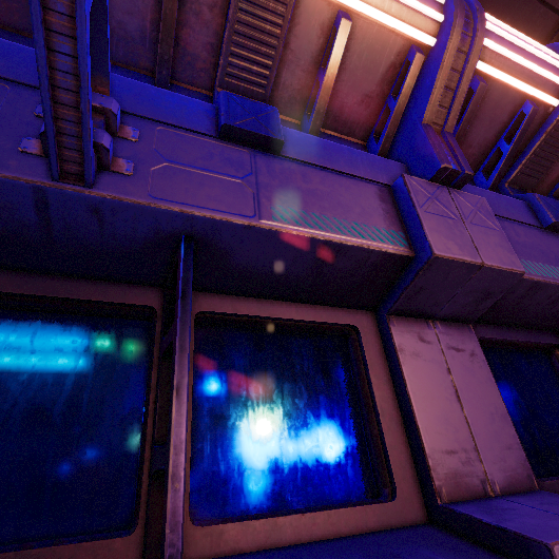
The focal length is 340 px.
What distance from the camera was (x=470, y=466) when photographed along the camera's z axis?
205 centimetres

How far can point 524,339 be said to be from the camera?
3180 mm

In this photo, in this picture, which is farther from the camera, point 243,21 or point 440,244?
point 243,21

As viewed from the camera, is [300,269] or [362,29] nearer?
[300,269]

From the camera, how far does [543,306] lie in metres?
3.06

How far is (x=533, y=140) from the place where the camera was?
11.7 ft

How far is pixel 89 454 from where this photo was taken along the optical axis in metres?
1.61

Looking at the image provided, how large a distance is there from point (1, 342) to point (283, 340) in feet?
5.36

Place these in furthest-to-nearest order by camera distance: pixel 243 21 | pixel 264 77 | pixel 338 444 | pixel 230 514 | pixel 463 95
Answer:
pixel 463 95 → pixel 264 77 → pixel 243 21 → pixel 338 444 → pixel 230 514

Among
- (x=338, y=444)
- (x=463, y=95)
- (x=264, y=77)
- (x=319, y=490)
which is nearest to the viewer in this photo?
(x=319, y=490)

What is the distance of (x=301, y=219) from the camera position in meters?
2.07

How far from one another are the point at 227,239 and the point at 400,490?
1.78 m

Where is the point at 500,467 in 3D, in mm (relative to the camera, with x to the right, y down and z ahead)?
(1432, 1225, 2132)

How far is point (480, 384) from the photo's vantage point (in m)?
2.47

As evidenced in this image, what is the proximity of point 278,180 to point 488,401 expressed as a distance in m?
2.15

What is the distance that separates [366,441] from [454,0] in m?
3.29

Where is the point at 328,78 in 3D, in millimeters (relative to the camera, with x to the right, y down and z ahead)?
(365, -1494, 2644)

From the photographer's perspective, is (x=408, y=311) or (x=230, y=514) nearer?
(x=230, y=514)

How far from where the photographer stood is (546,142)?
353 cm

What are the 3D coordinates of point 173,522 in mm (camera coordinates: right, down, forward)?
(-378, 868, 1140)

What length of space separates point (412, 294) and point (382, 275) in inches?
10.2

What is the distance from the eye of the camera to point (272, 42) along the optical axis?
251 cm

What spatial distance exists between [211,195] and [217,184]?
110mm
